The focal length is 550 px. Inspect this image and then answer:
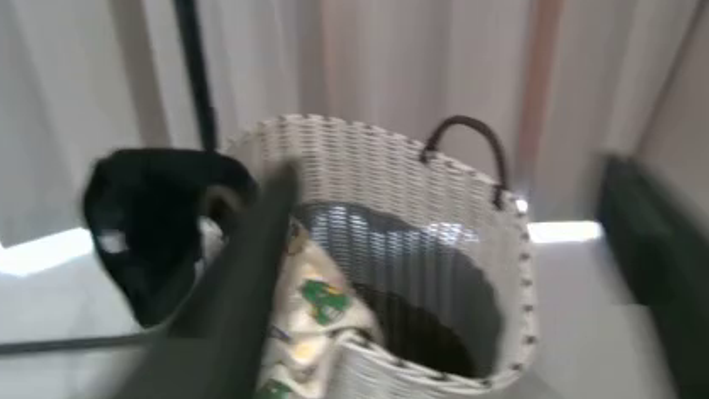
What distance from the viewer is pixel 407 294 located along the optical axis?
0.906 metres

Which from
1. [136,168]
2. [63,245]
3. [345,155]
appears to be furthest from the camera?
[63,245]

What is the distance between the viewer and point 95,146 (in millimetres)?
1148

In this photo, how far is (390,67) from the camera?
40.49 inches

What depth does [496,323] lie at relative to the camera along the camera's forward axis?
696 mm

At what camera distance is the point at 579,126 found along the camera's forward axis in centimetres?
112.4

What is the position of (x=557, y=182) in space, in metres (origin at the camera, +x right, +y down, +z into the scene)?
(0.454, -0.038, 1.193)

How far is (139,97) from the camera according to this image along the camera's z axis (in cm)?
110.5

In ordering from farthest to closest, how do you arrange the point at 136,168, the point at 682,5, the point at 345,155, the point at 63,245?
the point at 63,245, the point at 682,5, the point at 345,155, the point at 136,168

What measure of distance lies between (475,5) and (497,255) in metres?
0.505

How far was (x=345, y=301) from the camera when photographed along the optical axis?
1.618 feet

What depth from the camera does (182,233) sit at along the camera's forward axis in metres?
0.586

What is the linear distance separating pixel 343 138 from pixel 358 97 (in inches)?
10.44

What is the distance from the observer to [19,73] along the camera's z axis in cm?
106.0

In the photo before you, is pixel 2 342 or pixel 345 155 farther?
pixel 2 342

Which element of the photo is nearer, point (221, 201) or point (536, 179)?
point (221, 201)

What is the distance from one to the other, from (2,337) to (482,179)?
3.031 ft

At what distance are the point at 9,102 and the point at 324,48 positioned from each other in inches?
23.83

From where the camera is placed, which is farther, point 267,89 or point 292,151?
point 267,89

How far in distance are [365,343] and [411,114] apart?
2.217ft

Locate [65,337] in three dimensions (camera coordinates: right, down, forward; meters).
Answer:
(-0.525, 0.250, 1.056)

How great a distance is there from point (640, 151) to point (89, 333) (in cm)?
120.6

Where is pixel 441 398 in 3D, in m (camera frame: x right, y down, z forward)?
(0.073, 0.165, 0.456)
